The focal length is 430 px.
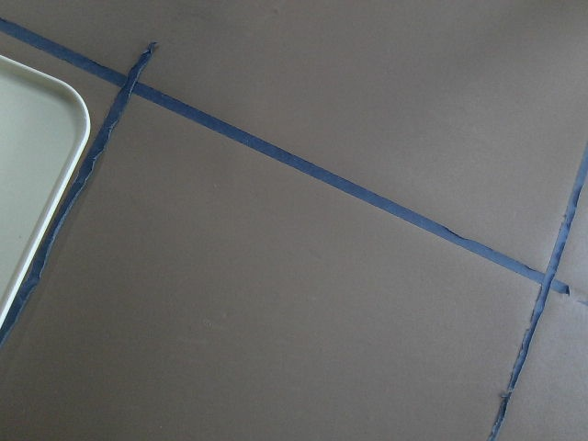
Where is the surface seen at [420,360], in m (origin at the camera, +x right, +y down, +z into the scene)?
(0.108, 0.118, 0.367)

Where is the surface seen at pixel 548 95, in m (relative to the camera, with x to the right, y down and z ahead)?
(0.241, -0.121, 0.404)

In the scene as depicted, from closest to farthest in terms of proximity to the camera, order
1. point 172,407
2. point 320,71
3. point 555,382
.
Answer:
point 172,407 → point 320,71 → point 555,382

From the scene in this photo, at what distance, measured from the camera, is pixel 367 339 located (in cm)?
35.9

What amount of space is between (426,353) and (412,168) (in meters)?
0.16

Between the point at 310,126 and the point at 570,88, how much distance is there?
261 mm

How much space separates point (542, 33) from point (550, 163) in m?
0.13

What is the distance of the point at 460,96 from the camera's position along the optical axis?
1.269ft

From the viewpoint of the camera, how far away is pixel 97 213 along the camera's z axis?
0.33 meters

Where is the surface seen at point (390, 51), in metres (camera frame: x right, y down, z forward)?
(0.085, -0.151, 0.376)

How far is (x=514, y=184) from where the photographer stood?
393 mm

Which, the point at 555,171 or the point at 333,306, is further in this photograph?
the point at 555,171

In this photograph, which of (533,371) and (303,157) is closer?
(303,157)

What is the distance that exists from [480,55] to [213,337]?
344mm

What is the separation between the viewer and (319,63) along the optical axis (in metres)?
0.36

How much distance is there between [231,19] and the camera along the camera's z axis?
35.1 centimetres

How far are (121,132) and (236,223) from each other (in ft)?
0.37

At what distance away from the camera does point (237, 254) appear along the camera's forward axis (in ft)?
1.12

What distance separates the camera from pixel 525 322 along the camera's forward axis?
15.24 inches

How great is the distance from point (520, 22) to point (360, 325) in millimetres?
321

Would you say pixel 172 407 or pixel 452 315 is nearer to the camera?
pixel 172 407

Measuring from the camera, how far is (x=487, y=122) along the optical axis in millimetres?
391

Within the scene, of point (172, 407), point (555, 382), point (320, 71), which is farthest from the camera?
point (555, 382)
